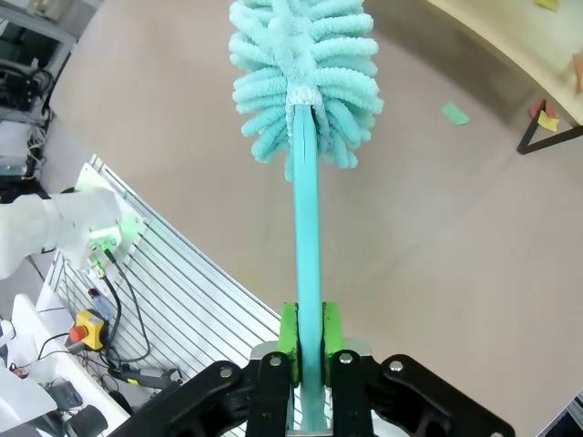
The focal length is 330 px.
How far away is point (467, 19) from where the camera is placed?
0.227 meters

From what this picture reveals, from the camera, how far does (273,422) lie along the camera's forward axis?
0.260ft

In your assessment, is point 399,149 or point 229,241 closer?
point 399,149

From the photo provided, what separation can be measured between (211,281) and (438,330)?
44.4 centimetres

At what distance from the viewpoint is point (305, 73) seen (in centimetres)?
11.9

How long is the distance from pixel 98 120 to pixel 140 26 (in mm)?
201

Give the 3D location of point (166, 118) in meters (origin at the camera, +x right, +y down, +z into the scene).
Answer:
(-0.192, -0.181, 0.508)

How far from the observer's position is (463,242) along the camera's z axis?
37.8 cm

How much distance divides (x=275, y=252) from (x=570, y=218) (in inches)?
16.49

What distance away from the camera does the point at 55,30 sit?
5.094ft

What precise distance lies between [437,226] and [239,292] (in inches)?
15.85

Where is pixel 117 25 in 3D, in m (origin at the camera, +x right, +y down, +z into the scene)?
(-0.340, -0.415, 0.535)

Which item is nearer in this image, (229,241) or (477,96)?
(477,96)

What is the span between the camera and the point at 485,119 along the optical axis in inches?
13.82

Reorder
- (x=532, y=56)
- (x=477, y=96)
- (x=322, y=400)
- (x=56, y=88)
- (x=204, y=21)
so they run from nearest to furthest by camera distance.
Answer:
(x=322, y=400) → (x=532, y=56) → (x=477, y=96) → (x=204, y=21) → (x=56, y=88)

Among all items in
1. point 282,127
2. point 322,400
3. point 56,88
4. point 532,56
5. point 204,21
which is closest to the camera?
point 322,400

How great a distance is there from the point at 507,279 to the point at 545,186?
13.1 cm

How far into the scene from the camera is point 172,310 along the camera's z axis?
0.699m

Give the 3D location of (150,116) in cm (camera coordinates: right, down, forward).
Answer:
(-22.6, -19.2, 51.9)

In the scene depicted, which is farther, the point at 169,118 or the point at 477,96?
the point at 169,118

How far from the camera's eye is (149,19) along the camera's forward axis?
505 millimetres

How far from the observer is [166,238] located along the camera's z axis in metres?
0.695

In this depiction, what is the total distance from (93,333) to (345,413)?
0.841 metres
